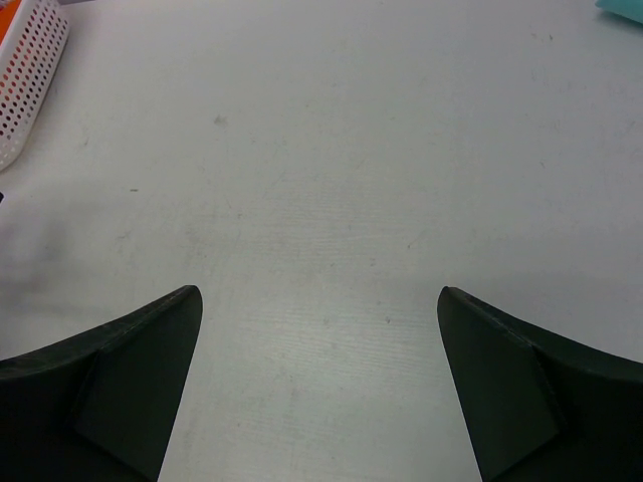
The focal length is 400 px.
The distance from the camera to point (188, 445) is 33.3cm.
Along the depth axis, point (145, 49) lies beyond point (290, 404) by 23.4cm.
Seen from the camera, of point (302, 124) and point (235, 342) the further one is point (302, 124).
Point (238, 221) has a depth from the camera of 40.6cm.
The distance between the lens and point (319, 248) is 37.2cm.
